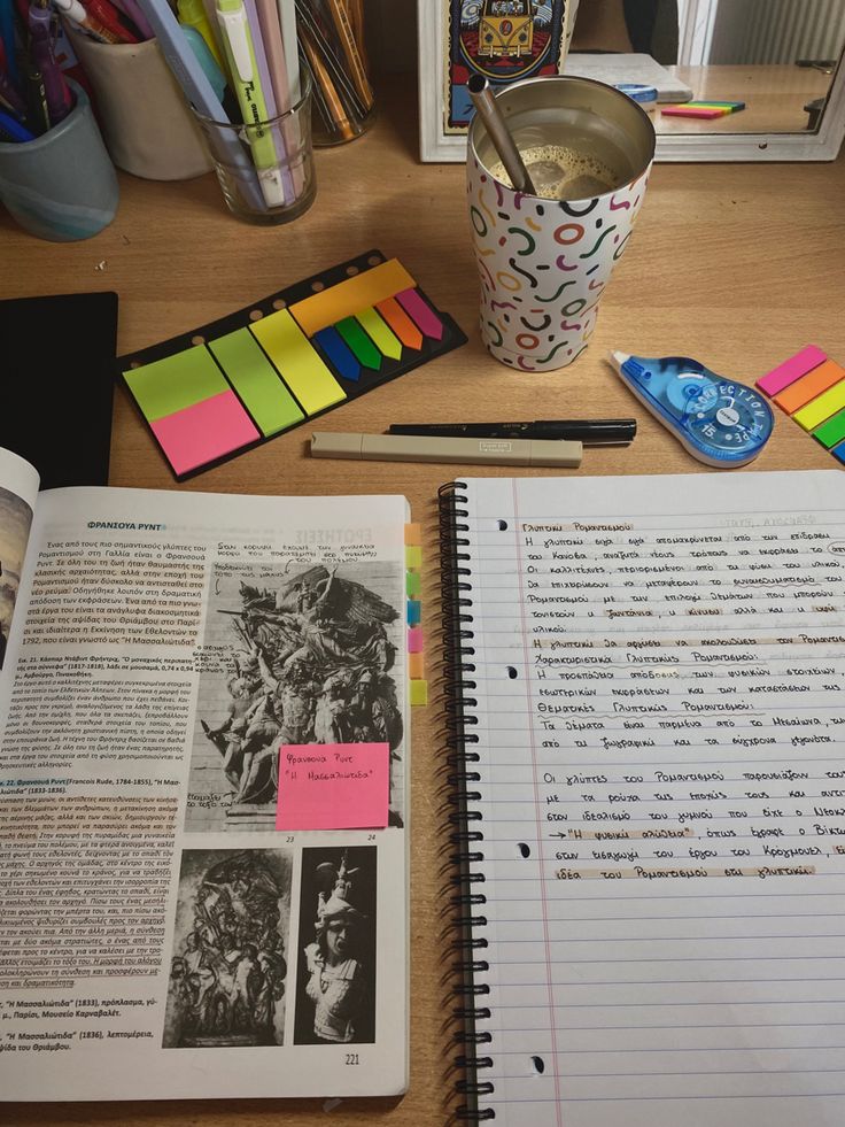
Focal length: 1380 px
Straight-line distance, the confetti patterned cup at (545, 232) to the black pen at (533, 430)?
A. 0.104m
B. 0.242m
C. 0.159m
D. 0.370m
A.
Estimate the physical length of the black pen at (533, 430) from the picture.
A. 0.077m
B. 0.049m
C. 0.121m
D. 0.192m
C.
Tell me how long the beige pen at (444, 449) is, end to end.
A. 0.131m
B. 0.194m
A.
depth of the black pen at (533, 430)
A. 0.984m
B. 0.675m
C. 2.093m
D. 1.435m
B.
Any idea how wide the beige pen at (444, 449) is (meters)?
0.011m
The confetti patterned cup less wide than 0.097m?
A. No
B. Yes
B.
